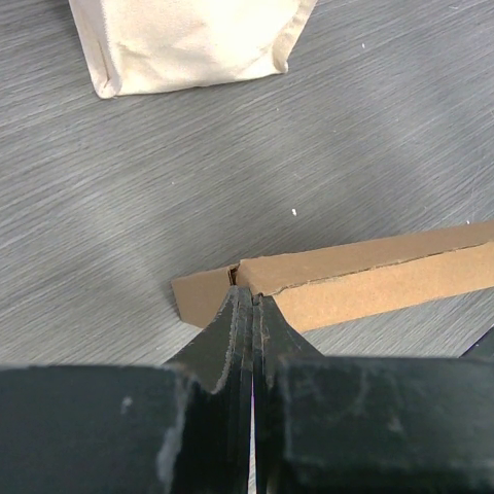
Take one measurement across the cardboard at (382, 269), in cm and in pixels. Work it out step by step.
True size ≈ 3.5 cm
Edge pixels: (378, 240), (389, 310)
Apparent size = sqrt((389 - 378)^2 + (310 - 240)^2) = 71 px
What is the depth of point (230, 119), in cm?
30.8
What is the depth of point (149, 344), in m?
0.27
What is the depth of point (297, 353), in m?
0.09
